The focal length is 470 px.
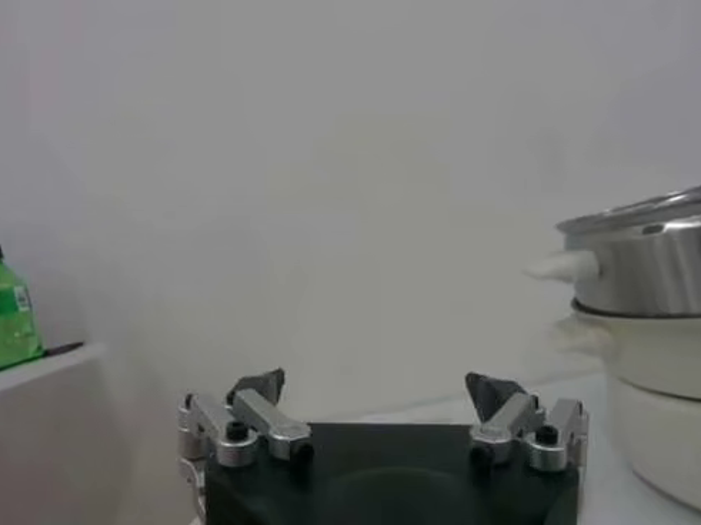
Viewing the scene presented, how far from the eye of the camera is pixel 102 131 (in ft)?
2.53

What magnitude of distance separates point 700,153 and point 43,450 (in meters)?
1.16

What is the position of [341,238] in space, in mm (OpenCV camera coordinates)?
(-13, -35, 706)

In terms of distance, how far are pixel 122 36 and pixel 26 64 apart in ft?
0.61

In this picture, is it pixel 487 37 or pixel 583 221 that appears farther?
pixel 487 37

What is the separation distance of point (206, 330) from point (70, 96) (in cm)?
44.6

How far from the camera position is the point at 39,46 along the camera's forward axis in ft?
2.57

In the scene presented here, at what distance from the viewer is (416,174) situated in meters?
0.68

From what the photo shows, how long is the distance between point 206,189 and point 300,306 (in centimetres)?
23.6

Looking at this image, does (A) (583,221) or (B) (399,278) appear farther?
(B) (399,278)

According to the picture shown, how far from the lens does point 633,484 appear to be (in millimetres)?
373

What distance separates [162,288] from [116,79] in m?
0.34

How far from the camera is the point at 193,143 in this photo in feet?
2.43

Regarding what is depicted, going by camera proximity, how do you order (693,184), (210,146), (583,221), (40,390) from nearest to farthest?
(583,221) < (693,184) < (210,146) < (40,390)

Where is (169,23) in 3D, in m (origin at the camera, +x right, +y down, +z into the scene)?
(-0.282, -0.371, 0.733)

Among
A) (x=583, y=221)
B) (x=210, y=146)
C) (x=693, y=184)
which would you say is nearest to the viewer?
(x=583, y=221)

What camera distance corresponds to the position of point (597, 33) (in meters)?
0.61

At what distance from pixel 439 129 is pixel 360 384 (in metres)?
0.40

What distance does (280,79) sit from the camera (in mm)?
705

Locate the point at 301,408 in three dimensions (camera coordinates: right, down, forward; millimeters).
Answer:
(-77, 232, 745)

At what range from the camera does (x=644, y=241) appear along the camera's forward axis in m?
0.32

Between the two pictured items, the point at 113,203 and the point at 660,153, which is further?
the point at 113,203

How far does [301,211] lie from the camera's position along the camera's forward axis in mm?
715
